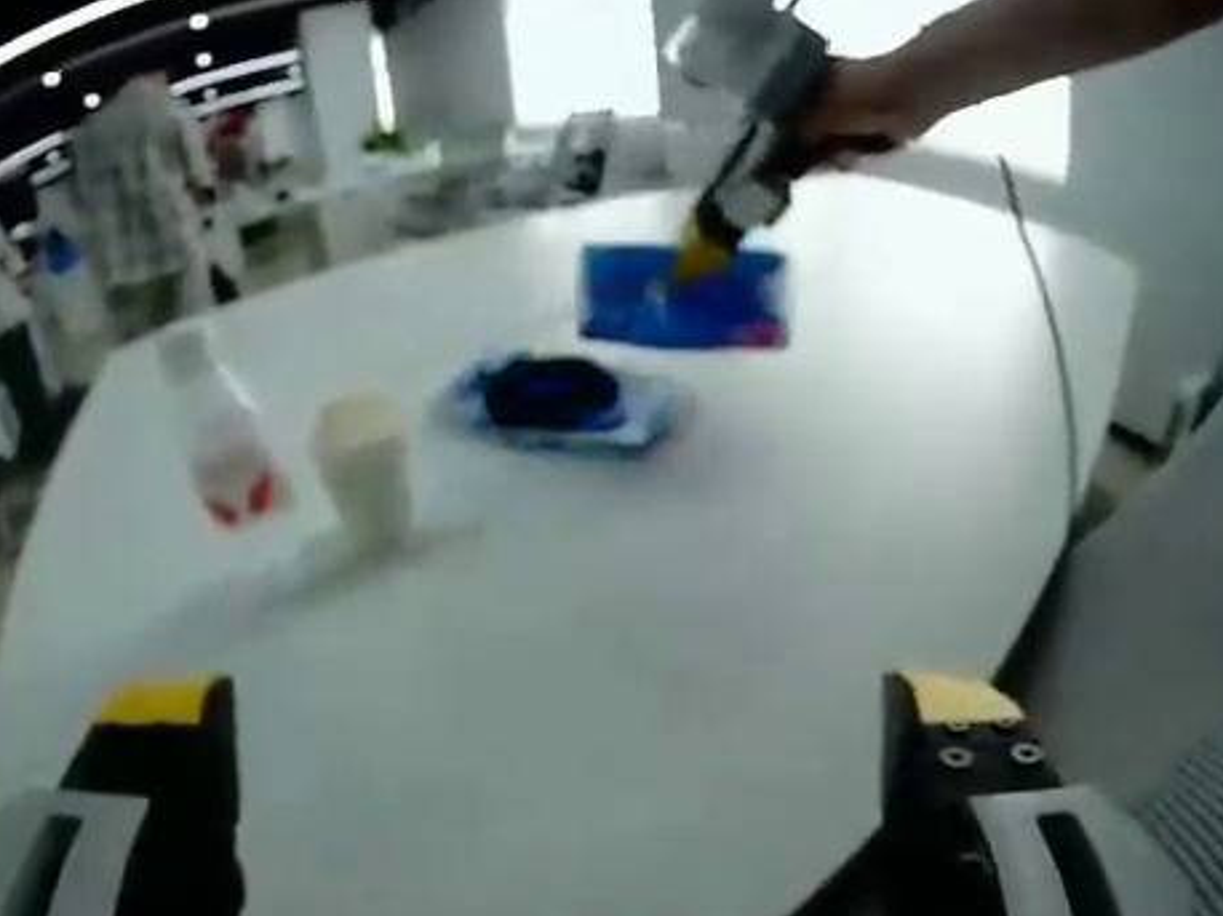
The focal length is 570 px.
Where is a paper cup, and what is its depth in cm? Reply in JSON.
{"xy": [367, 463], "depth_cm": 31.7}
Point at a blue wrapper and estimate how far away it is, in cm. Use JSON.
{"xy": [626, 420], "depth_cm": 44.1}
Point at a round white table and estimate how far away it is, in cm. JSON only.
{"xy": [556, 618], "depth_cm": 29.6}
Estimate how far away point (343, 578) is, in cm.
33.4
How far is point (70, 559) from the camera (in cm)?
35.9
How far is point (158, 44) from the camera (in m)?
3.40
